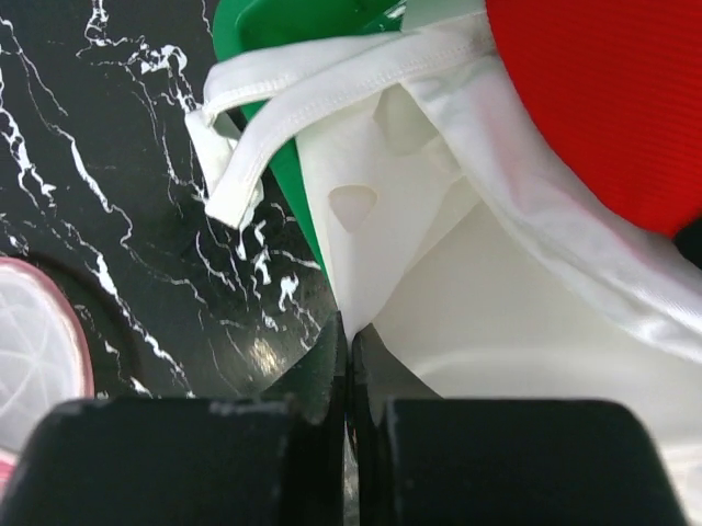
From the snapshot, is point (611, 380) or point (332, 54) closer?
point (332, 54)

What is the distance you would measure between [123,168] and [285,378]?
0.23m

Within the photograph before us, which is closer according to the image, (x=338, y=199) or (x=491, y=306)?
(x=338, y=199)

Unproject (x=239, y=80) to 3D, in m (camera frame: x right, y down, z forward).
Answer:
(-0.041, -0.067, 0.152)

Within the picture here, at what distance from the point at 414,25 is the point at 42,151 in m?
0.26

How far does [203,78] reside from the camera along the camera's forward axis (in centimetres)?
22.9

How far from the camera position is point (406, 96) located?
153mm

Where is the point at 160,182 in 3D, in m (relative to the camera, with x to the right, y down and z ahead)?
(-0.116, -0.051, 0.254)

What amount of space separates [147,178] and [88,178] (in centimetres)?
4.7

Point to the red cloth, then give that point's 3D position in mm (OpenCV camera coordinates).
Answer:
(614, 99), at (69, -45, 113)

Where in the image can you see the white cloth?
[439, 274]

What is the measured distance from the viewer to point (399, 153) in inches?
6.28

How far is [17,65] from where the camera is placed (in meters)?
0.27

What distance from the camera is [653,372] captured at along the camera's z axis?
0.649ft

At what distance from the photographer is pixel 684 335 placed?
0.11 metres

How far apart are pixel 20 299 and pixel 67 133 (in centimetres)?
13.5

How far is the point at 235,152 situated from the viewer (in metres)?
0.16

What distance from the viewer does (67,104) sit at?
10.30 inches

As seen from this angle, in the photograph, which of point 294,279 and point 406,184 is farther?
point 294,279
